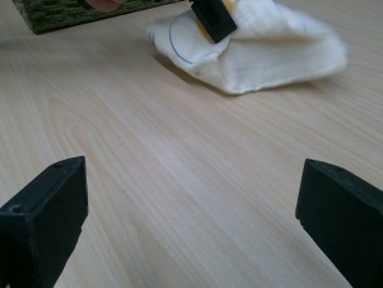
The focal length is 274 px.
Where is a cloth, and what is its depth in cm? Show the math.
Position in the image: (269, 57)
Edge pixels: (171, 60), (332, 27)
Size in pixels = sqrt((332 - 171)^2 + (60 - 27)^2) = 164 px
True size ≈ 14.7 cm
Depth = focal length * true size / size in pixels = 274 * 14.7 / 164 = 24.6 cm
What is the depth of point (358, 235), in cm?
7.0
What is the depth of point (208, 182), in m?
0.183
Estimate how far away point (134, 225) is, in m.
0.162
